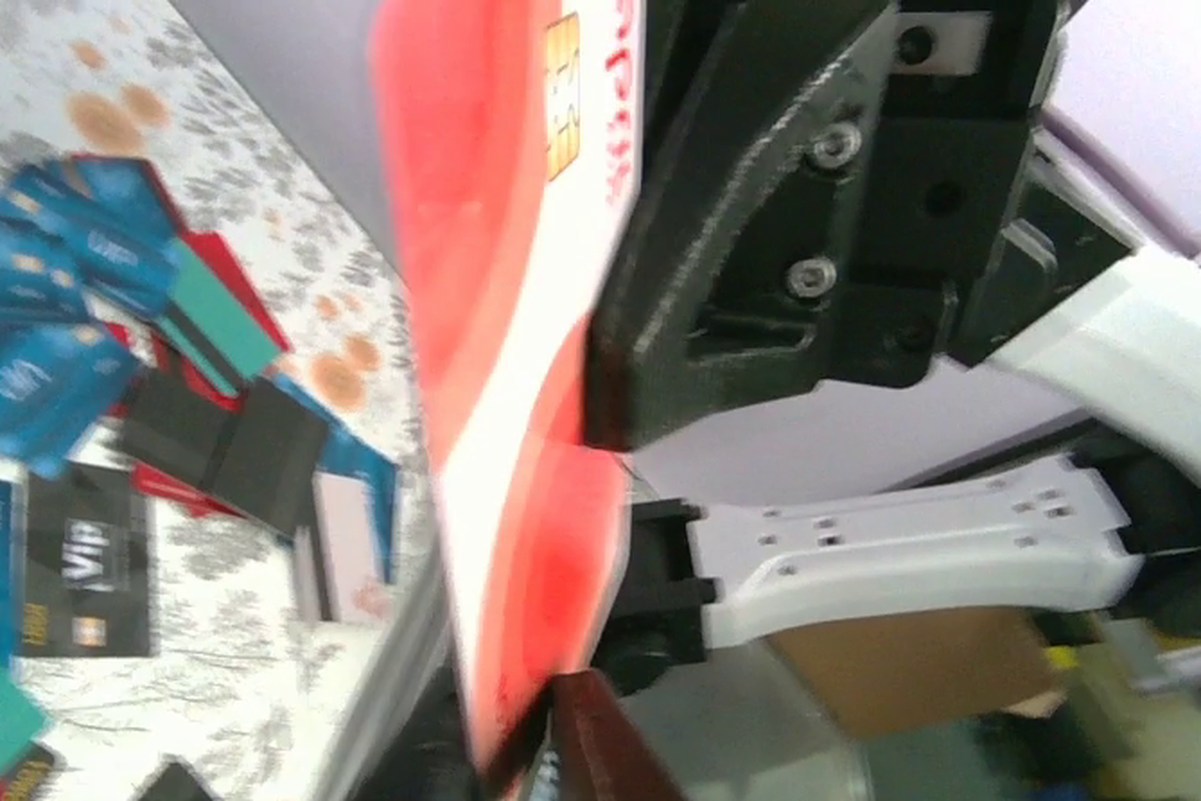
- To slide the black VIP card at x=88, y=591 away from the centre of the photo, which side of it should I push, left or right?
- Right.
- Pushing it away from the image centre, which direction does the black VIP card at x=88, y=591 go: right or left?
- Left.
